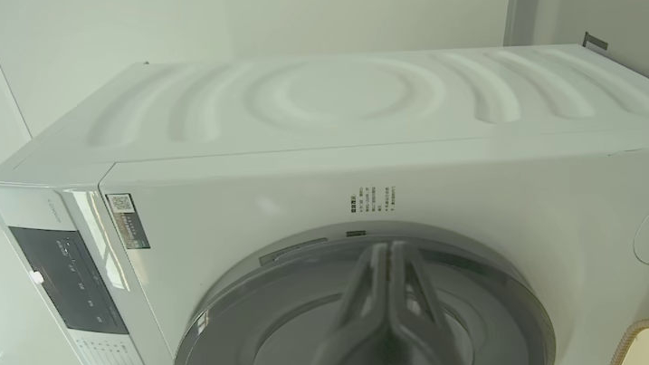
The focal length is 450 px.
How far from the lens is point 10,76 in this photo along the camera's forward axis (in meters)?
0.952

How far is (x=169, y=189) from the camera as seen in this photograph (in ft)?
1.190

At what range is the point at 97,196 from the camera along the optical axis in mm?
371

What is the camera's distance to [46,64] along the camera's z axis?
94.1 centimetres
